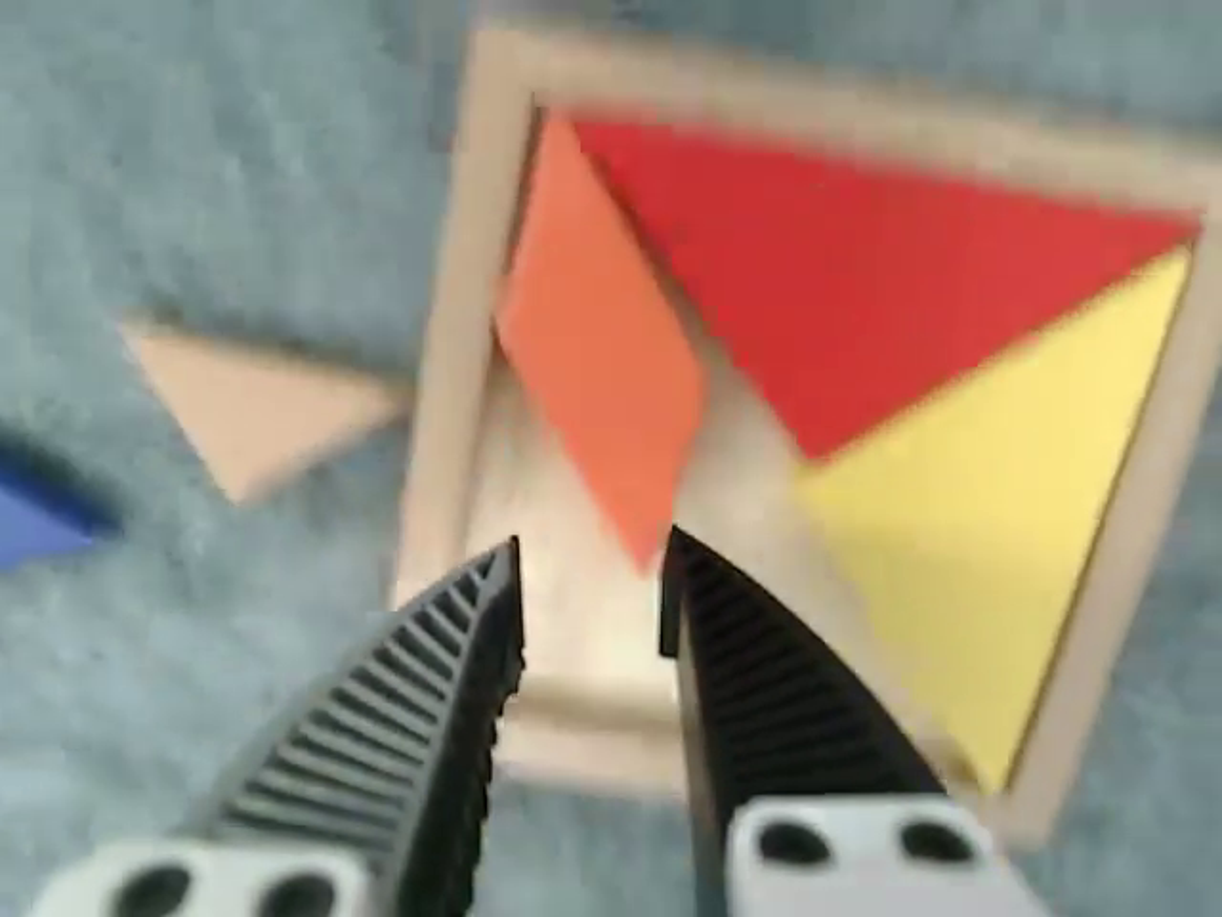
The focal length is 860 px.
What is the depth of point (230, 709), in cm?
16.1
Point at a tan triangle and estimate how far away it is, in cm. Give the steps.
Position in the image: (260, 411)
Endpoints: (234, 499), (269, 352)
Size in pixels = sqrt((269 - 234)^2 + (499 - 352)^2) = 151 px
Physical size: about 2.5 cm
Depth = focal length * physical size / size in pixels = 860 * 2.5 / 151 = 14.2 cm
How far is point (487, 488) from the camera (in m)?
0.149
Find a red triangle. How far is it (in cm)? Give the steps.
Position in the image: (854, 281)
Endpoints: (842, 443), (889, 166)
Size in pixels = sqrt((889 - 842)^2 + (443 - 166)^2) = 281 px
Physical size: about 4.4 cm
Depth = focal length * physical size / size in pixels = 860 * 4.4 / 281 = 13.5 cm
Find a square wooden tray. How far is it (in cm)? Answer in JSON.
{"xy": [592, 725], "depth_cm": 15.4}
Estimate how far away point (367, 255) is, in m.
0.143
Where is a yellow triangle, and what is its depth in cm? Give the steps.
Position in the image: (961, 514)
Endpoints: (864, 439), (1097, 523)
Size in pixels = sqrt((1097 - 864)^2 + (523 - 439)^2) = 248 px
Physical size: about 4.3 cm
Depth = focal length * physical size / size in pixels = 860 * 4.3 / 248 = 14.9 cm
